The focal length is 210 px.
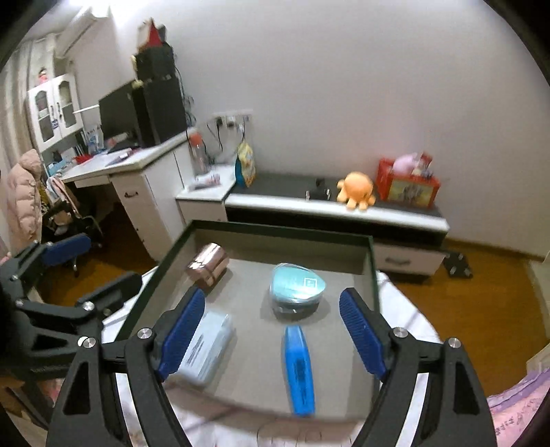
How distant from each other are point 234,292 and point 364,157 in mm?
1106

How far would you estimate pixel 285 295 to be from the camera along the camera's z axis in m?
0.242

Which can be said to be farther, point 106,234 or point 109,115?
point 106,234

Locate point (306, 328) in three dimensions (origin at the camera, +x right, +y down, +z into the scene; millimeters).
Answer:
(44, 113, 238)

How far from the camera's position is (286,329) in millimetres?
226

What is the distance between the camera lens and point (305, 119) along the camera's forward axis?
101.5 cm

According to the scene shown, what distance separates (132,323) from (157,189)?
914 mm

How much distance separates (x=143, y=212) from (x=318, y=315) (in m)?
1.086

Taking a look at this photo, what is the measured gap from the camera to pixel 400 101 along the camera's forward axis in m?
0.788

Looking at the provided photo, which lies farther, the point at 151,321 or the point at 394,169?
the point at 394,169

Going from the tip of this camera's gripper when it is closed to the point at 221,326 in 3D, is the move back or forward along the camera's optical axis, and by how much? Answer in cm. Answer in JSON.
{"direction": "forward", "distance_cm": 8.7}

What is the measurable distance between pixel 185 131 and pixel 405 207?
4.313 ft

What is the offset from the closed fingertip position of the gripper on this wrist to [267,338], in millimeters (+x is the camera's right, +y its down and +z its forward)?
(-5, 86, 103)

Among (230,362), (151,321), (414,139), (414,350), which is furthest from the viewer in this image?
(414,139)

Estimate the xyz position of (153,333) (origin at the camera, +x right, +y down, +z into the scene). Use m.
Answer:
(-0.049, 0.041, 0.072)

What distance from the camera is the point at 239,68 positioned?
880mm

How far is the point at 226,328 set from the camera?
8.80 inches

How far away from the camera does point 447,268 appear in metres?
1.049

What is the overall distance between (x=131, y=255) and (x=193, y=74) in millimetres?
1350

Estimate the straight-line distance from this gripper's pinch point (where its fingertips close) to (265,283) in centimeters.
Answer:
16.8

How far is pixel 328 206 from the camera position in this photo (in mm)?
959

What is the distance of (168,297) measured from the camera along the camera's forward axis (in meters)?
0.273

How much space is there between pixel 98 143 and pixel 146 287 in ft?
6.670

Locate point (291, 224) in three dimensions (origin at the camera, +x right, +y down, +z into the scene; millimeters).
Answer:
(101, -55, 1034)

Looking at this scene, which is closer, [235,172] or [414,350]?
[414,350]

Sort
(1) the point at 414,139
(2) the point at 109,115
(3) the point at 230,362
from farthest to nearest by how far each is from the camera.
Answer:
(2) the point at 109,115, (1) the point at 414,139, (3) the point at 230,362

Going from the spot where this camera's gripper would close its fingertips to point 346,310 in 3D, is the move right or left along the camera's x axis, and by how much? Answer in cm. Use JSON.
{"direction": "right", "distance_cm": 4.0}
